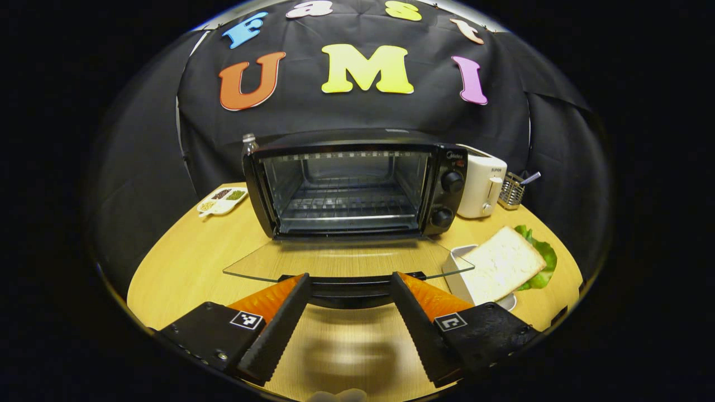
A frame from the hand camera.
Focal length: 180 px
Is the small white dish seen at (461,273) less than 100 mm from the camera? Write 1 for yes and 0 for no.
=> 0
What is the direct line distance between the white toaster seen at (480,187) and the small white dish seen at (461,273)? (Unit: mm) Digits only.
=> 231
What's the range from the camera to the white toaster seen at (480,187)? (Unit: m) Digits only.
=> 0.313
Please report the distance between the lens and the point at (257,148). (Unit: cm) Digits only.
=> 22.8
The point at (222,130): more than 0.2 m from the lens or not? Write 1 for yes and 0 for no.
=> 1
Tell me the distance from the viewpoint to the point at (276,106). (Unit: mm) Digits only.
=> 511
